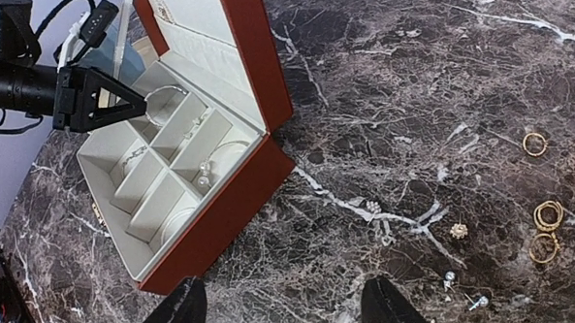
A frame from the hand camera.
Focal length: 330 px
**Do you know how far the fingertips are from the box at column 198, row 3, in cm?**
23.6 centimetres

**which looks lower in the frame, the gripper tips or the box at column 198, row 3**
the gripper tips

